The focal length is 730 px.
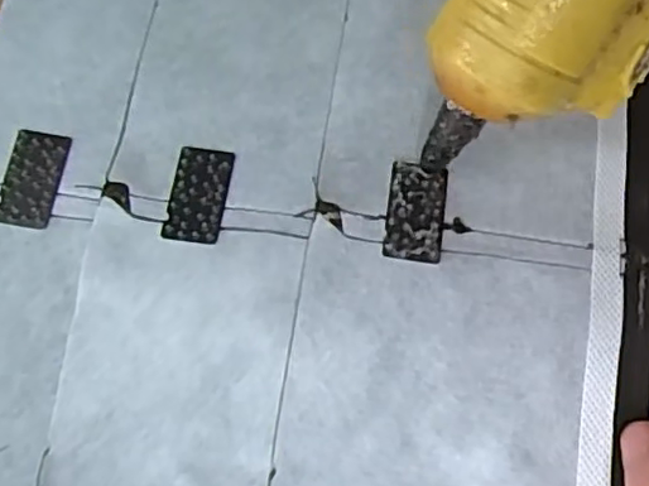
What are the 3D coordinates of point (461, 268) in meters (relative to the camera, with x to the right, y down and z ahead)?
(0.038, 0.007, 0.202)

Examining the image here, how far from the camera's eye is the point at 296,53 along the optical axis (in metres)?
0.222

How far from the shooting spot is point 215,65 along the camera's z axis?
22.4cm

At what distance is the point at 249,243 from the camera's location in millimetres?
205

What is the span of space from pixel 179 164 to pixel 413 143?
0.068 metres

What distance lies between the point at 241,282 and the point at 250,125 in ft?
0.158

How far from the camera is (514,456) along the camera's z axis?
0.622 ft

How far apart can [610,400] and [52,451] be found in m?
0.149

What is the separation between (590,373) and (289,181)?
9.9cm

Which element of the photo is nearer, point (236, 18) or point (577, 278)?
point (577, 278)

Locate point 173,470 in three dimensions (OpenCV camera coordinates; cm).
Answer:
(-3.9, 5.9, 19.0)

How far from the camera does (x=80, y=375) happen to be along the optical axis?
200 mm

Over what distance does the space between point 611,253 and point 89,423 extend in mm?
151

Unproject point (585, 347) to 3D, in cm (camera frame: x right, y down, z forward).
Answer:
(7.1, 2.8, 19.7)

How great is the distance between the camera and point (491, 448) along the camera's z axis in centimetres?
19.0

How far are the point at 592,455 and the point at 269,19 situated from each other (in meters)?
0.157

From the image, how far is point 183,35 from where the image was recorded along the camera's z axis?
0.744 ft

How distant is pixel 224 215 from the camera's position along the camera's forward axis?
0.208 m

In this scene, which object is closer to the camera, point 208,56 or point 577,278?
point 577,278

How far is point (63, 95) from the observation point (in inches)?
8.78
